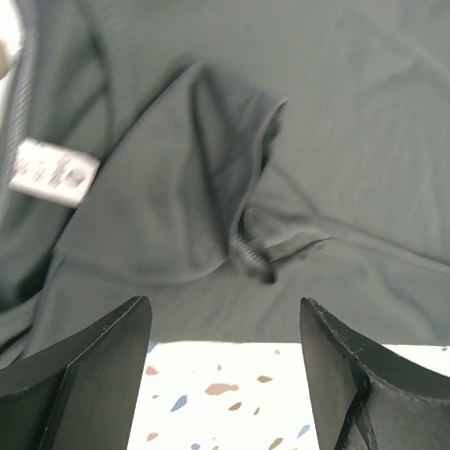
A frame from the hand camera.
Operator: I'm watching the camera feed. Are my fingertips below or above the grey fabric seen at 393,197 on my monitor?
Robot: below
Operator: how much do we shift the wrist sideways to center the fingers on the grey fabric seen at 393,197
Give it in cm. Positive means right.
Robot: +13
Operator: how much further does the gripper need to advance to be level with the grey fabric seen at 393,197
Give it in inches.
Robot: 6
